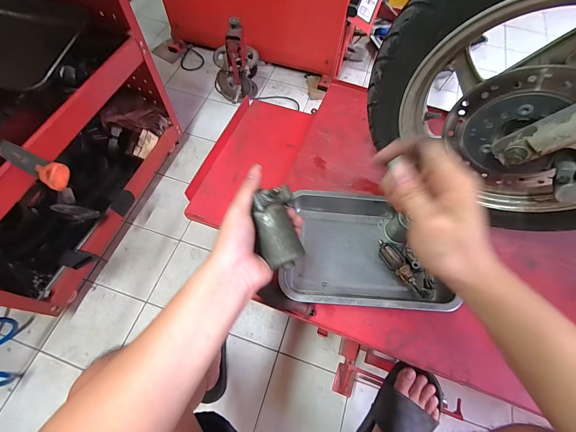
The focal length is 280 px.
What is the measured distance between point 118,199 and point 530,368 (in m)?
0.897

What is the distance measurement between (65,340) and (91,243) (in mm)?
264

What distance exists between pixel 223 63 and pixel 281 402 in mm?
1100

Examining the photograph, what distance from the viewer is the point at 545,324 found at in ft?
0.685

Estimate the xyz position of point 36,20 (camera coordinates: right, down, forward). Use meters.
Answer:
(-0.680, -0.527, 0.757)

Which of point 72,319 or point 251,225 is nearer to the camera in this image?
point 251,225

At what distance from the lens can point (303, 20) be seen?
1.207 metres

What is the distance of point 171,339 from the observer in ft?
0.812

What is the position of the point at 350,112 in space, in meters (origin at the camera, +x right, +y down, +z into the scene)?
(0.151, -0.253, 0.695)

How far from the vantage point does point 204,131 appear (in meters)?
1.113

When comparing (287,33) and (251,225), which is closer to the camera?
(251,225)

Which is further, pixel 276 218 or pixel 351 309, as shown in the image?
pixel 351 309

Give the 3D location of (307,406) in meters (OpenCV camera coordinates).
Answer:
(0.048, 0.470, 0.707)

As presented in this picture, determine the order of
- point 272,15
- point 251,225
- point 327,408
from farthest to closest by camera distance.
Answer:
point 272,15 > point 327,408 > point 251,225

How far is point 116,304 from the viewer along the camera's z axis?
805mm

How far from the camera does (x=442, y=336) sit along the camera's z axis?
1.585 feet

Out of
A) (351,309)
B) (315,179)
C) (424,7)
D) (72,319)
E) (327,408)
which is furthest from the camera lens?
(72,319)

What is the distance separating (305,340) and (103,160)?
80.9cm

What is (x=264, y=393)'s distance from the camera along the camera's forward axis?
72.1 cm

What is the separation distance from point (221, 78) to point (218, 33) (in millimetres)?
299

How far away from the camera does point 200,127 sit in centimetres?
110.5

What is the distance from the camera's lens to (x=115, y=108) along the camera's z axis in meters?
0.845

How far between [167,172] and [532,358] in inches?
40.84
